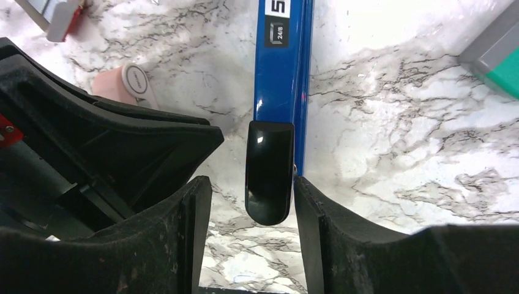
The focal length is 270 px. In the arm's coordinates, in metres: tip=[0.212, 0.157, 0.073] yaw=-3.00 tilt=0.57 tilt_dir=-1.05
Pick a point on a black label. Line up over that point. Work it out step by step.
Black label: pixel (276, 24)
Spot straight below the gripper: (253, 179)
Gap right in the image ≈ 0.009 m
Gap up in the image ≈ 0.083 m
Image right, in the arm's axes = (cos(yaw), sin(yaw)) = (cos(-3.00), sin(-3.00)) = (-0.990, -0.141)
Image up, in the arm's axes = (-sin(yaw), cos(yaw)) = (0.141, -0.990)
Move = gap right · image right + gap up · image up = 0.009 · (-0.990, -0.141) + 0.083 · (0.141, -0.990) = (0.003, -0.083) m
Target = tip + move = (0.212, 0.157) + (0.003, -0.083) = (0.215, 0.074) m
Distance to move = √(0.003² + (-0.083)²) = 0.083 m
Lined up before the move (within 0.02 m)? 0.083 ≥ 0.02, so no
